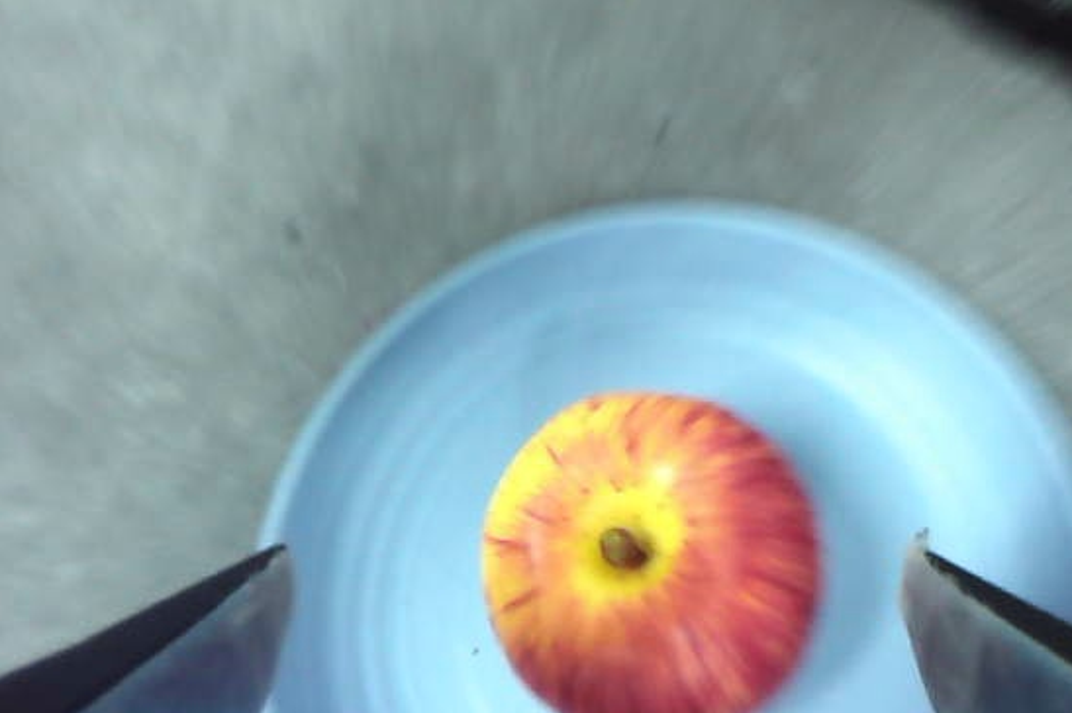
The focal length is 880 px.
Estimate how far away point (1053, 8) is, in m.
0.257
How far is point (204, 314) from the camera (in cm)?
27.1
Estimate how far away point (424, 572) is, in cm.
23.6
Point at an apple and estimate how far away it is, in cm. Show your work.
Position in the image: (653, 567)
Opposite edges: (483, 565), (818, 565)
Size in pixels = 818 − 483 = 335 px
Actual size ≈ 6.8 cm
Distance = focal length × actual size / size in pixels = 880 × 6.8 / 335 = 17.9 cm
